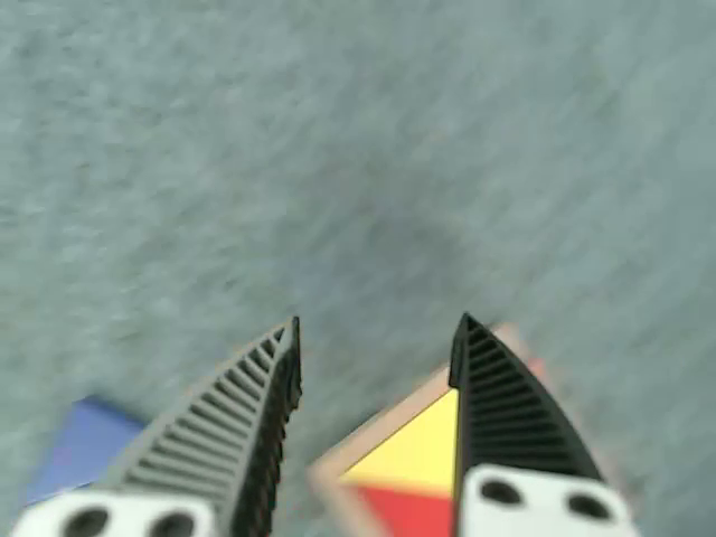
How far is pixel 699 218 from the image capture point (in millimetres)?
231

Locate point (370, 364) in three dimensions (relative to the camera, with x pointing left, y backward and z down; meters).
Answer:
(-0.010, -0.206, 0.041)

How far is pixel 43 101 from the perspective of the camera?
18.0cm

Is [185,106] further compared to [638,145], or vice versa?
[638,145]

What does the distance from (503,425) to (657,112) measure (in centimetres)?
19.9

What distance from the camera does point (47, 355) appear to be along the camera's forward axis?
18.5cm

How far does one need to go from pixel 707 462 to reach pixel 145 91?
0.955ft

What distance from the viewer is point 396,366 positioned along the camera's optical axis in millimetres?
208

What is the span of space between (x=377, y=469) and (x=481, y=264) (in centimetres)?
9.3

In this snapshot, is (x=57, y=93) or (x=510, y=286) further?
(x=510, y=286)

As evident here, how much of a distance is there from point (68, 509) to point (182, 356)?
4.98 inches

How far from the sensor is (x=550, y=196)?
0.22 meters

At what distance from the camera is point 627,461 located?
228mm

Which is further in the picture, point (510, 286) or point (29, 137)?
point (510, 286)

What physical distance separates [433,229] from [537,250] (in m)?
0.05

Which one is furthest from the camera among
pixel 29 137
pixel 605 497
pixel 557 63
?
pixel 557 63

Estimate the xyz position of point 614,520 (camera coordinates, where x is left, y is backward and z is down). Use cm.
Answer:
(-3.6, -6.9, 3.5)

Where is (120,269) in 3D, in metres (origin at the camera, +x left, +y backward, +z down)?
(0.083, -0.188, 0.002)

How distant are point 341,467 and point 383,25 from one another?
175 millimetres

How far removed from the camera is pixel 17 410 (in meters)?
0.18

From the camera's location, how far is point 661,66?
0.732ft

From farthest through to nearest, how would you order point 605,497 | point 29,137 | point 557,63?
1. point 557,63
2. point 29,137
3. point 605,497

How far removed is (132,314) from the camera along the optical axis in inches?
7.46
